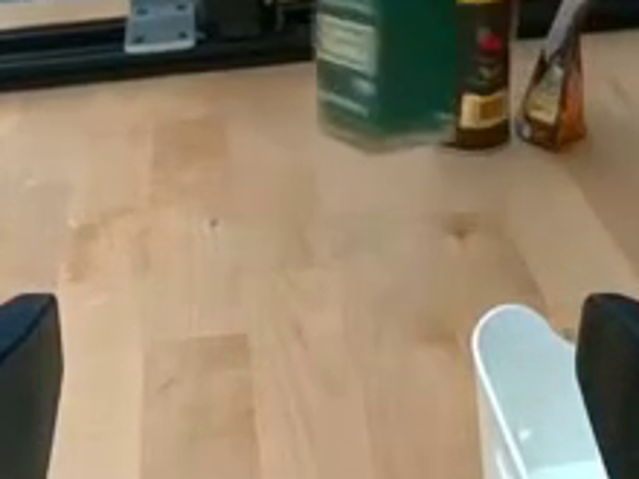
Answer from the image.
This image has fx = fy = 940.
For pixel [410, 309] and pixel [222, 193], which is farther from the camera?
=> That's pixel [222, 193].
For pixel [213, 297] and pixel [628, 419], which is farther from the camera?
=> That's pixel [213, 297].
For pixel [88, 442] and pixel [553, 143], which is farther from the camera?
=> That's pixel [553, 143].
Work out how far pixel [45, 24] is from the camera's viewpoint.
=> 73.3 centimeters.
